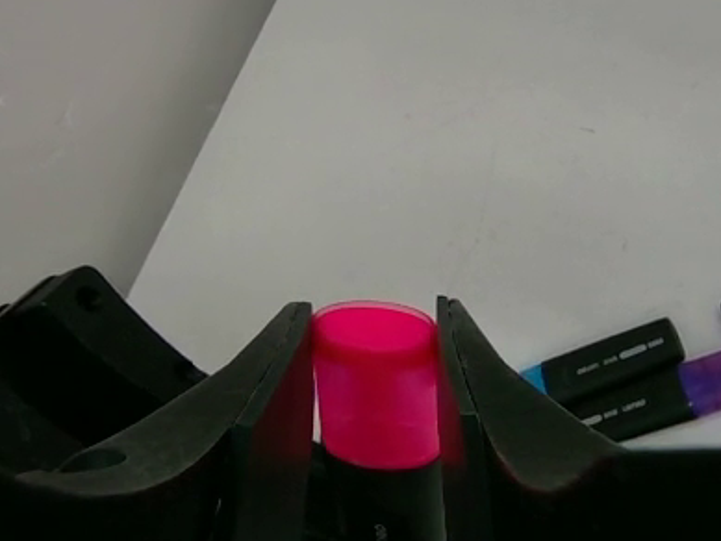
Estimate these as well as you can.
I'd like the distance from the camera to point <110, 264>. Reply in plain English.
Point <110, 264> appears at a camera distance of 75.8 cm.
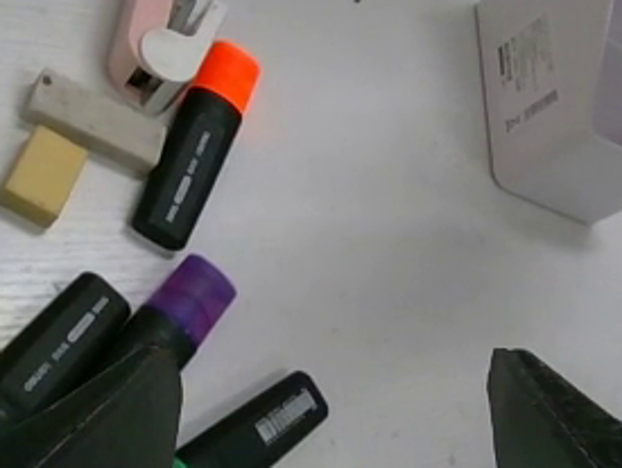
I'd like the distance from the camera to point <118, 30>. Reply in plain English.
Point <118, 30> appears at a camera distance of 38.5 cm.
